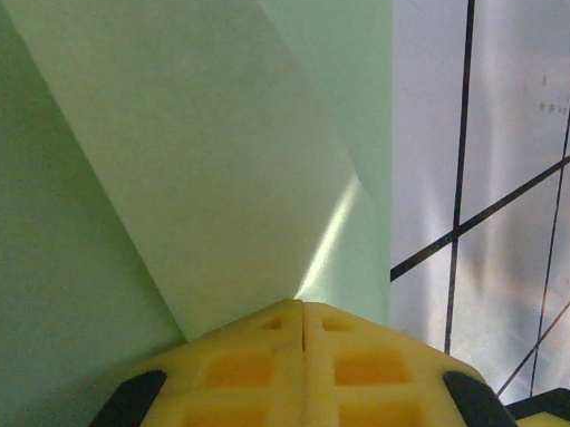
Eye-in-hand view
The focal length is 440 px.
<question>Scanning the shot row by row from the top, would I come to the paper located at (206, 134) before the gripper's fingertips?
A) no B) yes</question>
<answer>B)</answer>
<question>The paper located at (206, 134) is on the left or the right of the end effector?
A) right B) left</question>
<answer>B)</answer>
